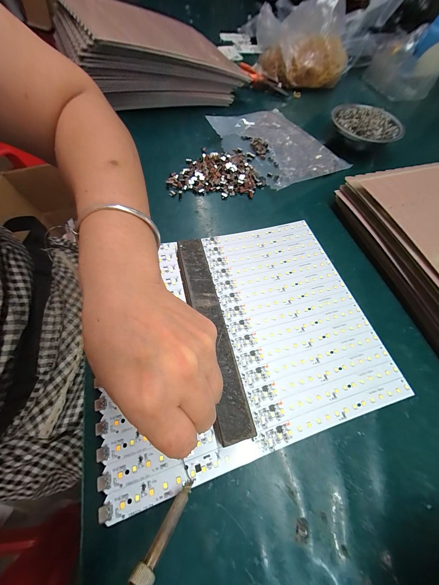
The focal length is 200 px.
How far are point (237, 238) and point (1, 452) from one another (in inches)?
14.71

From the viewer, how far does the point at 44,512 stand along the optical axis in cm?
67.0

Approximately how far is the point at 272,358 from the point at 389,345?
5.33 inches

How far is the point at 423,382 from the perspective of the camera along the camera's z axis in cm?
21.2

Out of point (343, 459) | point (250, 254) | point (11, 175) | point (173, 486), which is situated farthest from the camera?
point (11, 175)

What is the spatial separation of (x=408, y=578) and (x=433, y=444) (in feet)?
0.325

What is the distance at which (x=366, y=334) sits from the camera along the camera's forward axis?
229mm

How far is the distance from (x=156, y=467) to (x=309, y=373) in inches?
6.27

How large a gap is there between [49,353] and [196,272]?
20.7 centimetres

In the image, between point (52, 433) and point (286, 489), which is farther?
point (52, 433)

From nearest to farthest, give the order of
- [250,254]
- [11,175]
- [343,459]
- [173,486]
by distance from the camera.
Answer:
[173,486]
[343,459]
[250,254]
[11,175]

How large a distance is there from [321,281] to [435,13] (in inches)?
34.91

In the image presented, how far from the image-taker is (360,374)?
0.211 metres

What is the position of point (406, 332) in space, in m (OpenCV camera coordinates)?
(0.217, 0.046, 0.236)

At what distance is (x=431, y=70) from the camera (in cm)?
51.5

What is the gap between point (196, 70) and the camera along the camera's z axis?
1.201 feet

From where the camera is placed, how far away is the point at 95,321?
0.122m

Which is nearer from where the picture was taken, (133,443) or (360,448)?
(133,443)

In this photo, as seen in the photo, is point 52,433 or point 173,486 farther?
point 52,433

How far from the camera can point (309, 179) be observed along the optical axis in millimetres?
341

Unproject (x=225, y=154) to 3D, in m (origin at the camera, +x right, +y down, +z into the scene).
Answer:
(0.009, -0.229, 0.338)

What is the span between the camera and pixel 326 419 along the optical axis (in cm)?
19.1

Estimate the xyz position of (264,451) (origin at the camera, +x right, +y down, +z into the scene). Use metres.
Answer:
(0.038, 0.136, 0.175)
